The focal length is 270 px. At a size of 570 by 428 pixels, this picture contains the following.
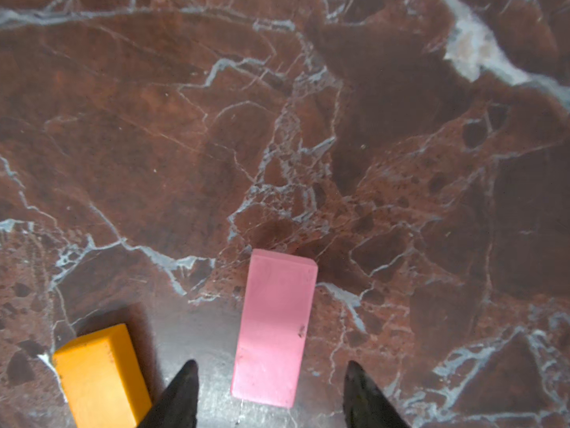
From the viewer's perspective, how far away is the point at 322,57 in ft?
0.401

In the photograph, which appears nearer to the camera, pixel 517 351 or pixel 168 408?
pixel 168 408

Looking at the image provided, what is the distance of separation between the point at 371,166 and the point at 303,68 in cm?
5.1

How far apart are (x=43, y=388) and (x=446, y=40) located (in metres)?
0.248

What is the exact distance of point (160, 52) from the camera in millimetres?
119

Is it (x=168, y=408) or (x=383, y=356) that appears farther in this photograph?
(x=383, y=356)

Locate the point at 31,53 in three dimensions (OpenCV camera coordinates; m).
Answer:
(-0.117, -0.069, 0.117)

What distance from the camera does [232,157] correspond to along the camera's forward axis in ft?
0.404

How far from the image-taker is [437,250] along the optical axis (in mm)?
129

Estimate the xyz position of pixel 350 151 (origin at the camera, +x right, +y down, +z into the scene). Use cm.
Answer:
(3.0, -2.6, 12.5)

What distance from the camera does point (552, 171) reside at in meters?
0.129

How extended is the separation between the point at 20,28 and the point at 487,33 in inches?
8.24

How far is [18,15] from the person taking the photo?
0.116m

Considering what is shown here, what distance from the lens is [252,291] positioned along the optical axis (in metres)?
0.113

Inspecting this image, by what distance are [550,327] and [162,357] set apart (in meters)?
0.187

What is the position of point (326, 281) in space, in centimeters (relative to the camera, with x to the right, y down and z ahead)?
(2.0, 3.1, 12.9)

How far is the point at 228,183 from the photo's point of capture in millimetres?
124

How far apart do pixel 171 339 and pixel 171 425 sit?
0.225 feet

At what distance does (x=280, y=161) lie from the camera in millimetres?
124

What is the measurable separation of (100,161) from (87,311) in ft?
0.228

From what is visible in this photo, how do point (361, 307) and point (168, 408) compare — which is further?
point (361, 307)
